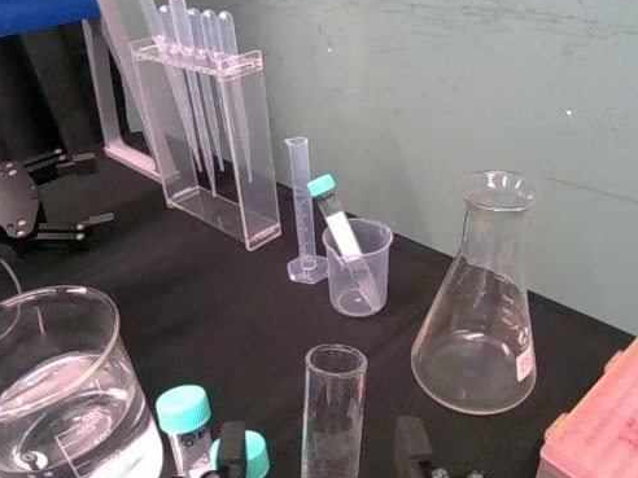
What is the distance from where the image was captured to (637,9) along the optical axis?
546 mm

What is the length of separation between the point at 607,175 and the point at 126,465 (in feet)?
2.019

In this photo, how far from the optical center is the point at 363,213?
39.23 inches

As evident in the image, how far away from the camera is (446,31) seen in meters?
0.711

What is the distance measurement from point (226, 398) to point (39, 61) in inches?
30.28

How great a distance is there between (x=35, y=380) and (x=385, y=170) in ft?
2.335

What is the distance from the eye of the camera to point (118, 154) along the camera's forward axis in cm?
75.7

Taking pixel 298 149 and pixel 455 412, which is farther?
pixel 298 149

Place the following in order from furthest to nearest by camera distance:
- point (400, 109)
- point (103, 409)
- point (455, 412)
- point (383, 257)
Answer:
1. point (400, 109)
2. point (383, 257)
3. point (455, 412)
4. point (103, 409)

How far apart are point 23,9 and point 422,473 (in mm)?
611

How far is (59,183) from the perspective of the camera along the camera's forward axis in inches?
27.89

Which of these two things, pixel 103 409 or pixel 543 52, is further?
pixel 543 52

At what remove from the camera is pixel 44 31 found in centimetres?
83.3

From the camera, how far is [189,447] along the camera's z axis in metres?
0.214

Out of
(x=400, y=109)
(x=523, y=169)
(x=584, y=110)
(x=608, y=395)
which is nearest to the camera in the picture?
(x=608, y=395)

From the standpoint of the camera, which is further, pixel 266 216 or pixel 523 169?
pixel 523 169

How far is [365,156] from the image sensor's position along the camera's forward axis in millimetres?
929

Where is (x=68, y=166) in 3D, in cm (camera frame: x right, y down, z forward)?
(-22.5, -6.5, 44.5)

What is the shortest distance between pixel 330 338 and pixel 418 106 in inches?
19.40

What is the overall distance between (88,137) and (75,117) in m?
0.044

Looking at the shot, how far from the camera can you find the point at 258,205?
531 mm

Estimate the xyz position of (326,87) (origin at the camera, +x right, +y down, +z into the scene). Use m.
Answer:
(0.012, -0.272, 0.931)

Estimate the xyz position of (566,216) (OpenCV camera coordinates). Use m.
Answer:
(0.327, -0.029, 0.698)
